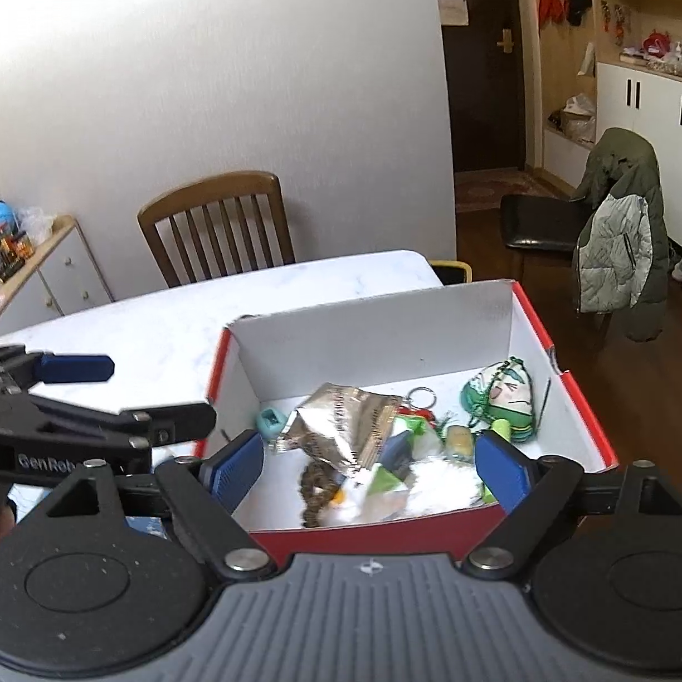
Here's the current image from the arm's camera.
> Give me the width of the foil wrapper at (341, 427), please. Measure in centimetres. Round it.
8 centimeters.
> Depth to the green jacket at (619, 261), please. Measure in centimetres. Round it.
108 centimeters.
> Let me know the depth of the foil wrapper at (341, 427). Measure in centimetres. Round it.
32 centimeters.
